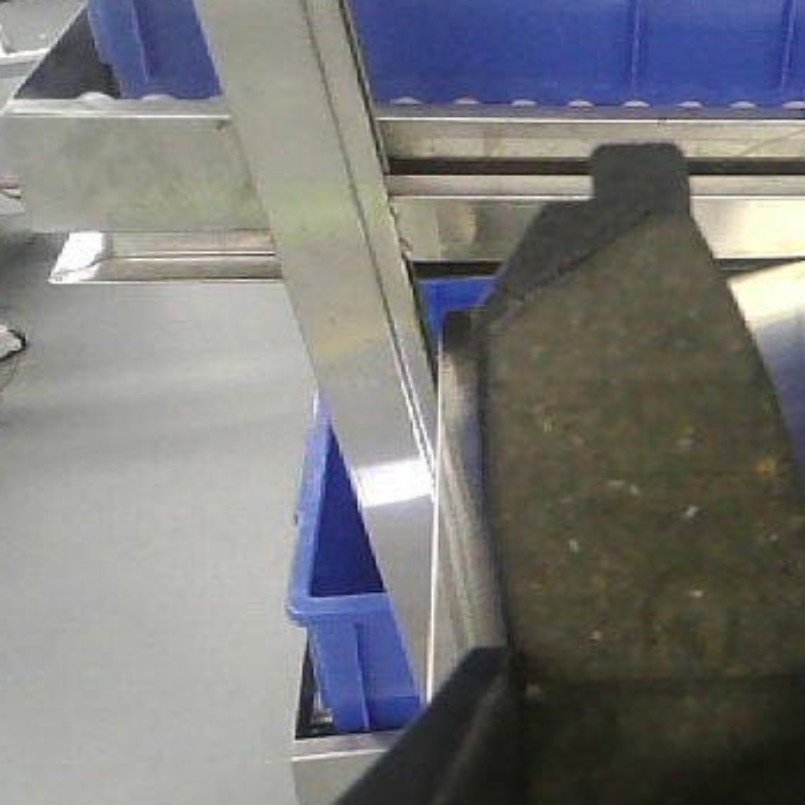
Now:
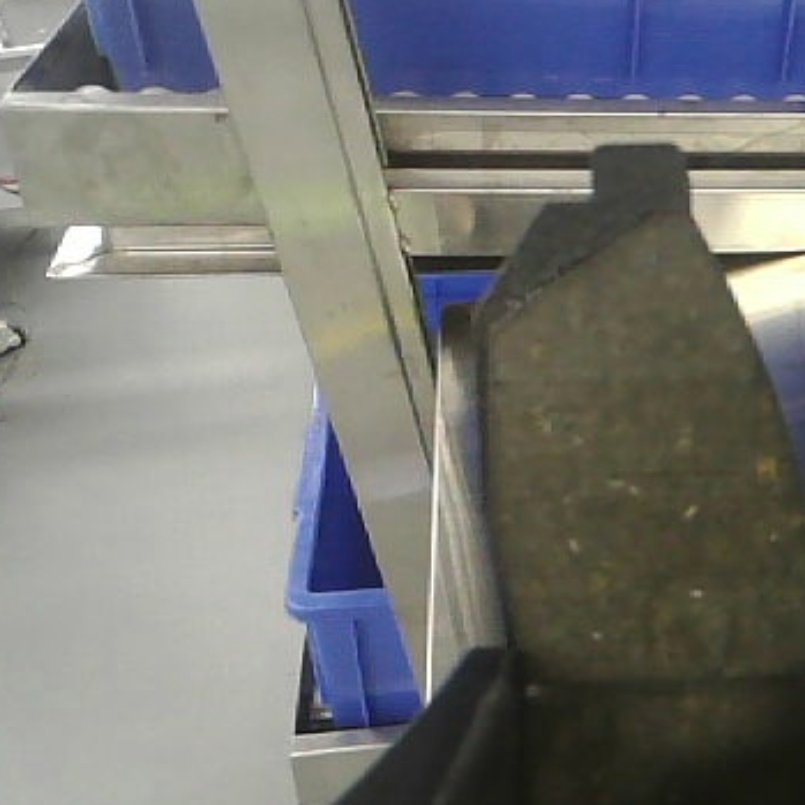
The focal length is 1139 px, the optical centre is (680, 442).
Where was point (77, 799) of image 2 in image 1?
[77, 804]
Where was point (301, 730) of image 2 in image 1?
[301, 734]
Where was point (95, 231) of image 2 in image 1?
[97, 237]
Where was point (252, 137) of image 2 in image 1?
[254, 143]
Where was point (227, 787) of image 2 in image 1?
[227, 792]
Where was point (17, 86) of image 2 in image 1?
[19, 93]
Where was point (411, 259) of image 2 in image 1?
[412, 265]
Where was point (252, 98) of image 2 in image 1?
[253, 103]
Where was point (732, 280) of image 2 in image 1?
[732, 283]
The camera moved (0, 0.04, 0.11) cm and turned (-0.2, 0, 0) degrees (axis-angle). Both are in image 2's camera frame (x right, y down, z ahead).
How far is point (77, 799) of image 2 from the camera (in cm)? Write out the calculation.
Match in image 1: (77, 804)
Lens distortion: too large to triangulate
Depth by eye ≈ 135.8 cm
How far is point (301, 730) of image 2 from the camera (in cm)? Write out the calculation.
Match in image 1: (301, 734)
Lens distortion: small
Without the rotation = (301, 734) rotated by (0.2, 0, 0) degrees = (301, 730)
Disparity in x = 301 - 301 = 0 px, too small to triangulate
Depth by eye ≈ 96.3 cm
